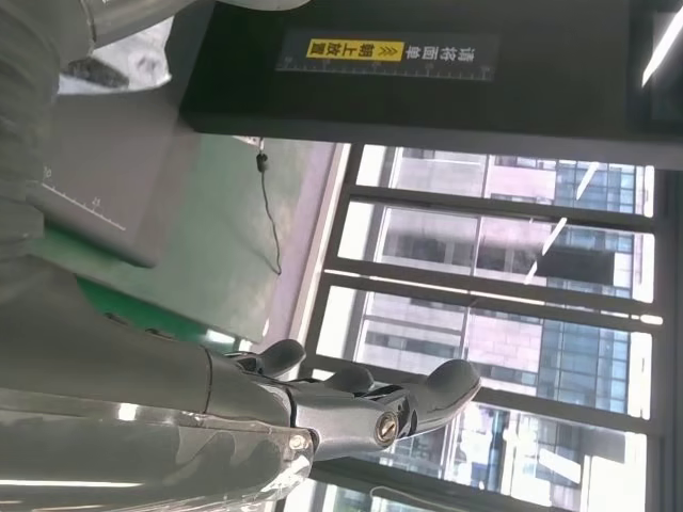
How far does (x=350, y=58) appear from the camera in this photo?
0.408 metres

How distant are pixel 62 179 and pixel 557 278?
105.29 inches

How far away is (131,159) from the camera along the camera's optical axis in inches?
15.22

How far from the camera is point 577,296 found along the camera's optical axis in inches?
98.85

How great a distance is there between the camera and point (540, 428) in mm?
2332

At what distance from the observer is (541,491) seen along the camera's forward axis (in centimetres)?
222.8

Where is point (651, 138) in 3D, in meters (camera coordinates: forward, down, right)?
(0.329, -0.087, 0.229)

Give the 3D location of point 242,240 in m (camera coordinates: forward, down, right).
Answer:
(0.648, -0.021, -0.137)

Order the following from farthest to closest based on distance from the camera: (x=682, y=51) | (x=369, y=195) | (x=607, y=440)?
1. (x=369, y=195)
2. (x=607, y=440)
3. (x=682, y=51)

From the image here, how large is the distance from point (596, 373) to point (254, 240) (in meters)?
2.310

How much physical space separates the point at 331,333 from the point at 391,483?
0.929m

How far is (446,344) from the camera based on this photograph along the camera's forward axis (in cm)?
264.5

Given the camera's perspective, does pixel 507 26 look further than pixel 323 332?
No

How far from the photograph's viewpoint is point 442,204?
2.947 m

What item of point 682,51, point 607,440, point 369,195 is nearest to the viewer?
point 682,51

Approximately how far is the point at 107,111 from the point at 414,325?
252.1 centimetres

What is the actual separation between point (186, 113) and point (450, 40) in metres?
0.249

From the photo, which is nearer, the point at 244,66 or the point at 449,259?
the point at 244,66

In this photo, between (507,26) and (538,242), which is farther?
(538,242)

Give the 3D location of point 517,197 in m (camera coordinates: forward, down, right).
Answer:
(2.825, -0.362, 1.096)

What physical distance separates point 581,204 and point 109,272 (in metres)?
2.813

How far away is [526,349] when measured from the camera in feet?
8.192

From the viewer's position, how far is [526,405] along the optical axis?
2.389m
